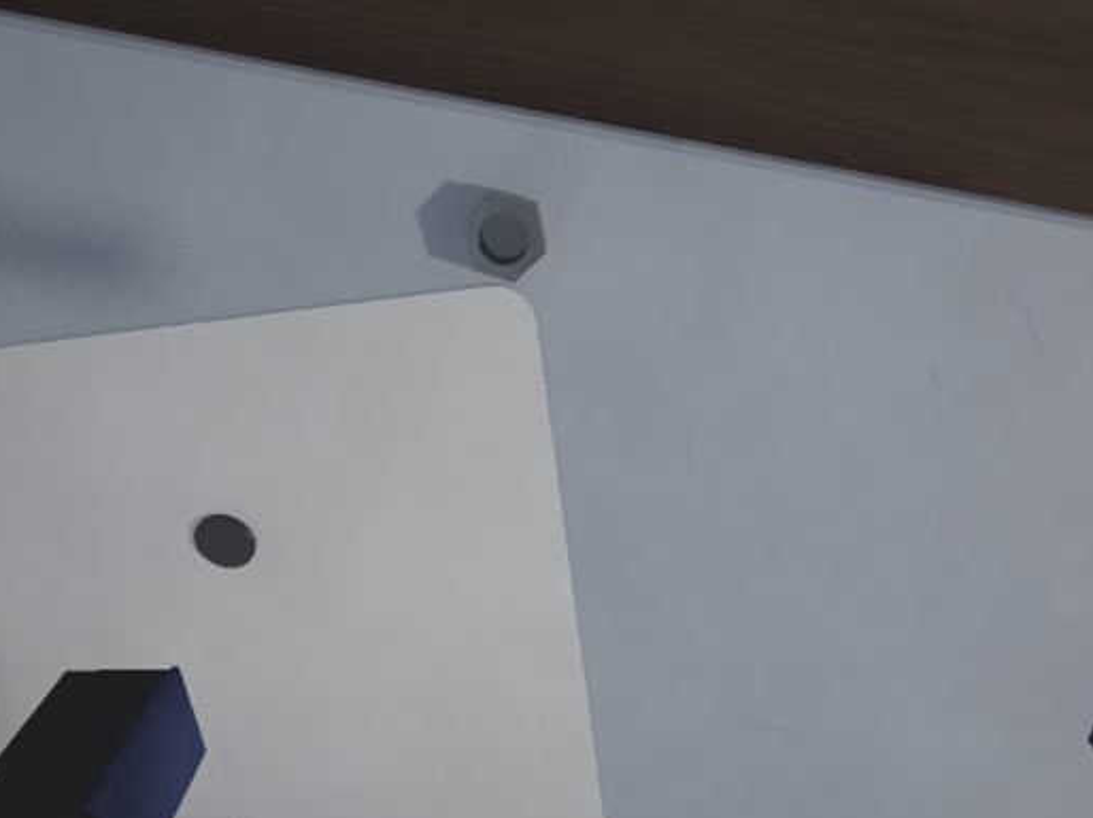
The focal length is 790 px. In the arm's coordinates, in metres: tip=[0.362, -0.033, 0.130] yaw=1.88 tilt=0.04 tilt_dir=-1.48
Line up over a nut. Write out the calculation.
Nut: at (494, 260)
Going straight down, the gripper lands at: (608, 344)
Error right in the image: about -0.030 m
Error up in the image: about 0.024 m
Image right, in the arm's axes = (cos(yaw), sin(yaw)) = (cos(1.88), sin(1.88)) = (-0.304, 0.953)
Image up, in the arm's axes = (-sin(yaw), cos(yaw)) = (-0.953, -0.304)
Move = error right * image right + error up * image up = -0.030 * (-0.304, 0.953) + 0.024 * (-0.953, -0.304) = (-0.014, -0.036) m
Target = tip + move = (0.362, -0.033) + (-0.014, -0.036) = (0.348, -0.069) m
Distance to move = sqrt((-0.014)^2 + (-0.036)^2) = 0.039 m
Lined up already (within 0.02 m)? 0.039 >= 0.02, so no
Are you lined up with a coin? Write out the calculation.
Coin: at (224, 540)
Going straight down, the gripper lands at: (608, 344)
Error right in the image: about -0.123 m
Error up in the image: about -0.063 m
Image right, in the arm's axes = (cos(yaw), sin(yaw)) = (cos(1.88), sin(1.88)) = (-0.304, 0.953)
Image up, in the arm's axes = (-sin(yaw), cos(yaw)) = (-0.953, -0.304)
Move = error right * image right + error up * image up = -0.123 * (-0.304, 0.953) + (-0.063) * (-0.953, -0.304) = (0.097, -0.098) m
Target = tip + move = (0.362, -0.033) + (0.097, -0.098) = (0.459, -0.131) m
Distance to move = sqrt(0.097^2 + (-0.098)^2) = 0.138 m
Lined up (within 0.02 m)? 0.138 >= 0.02, so no
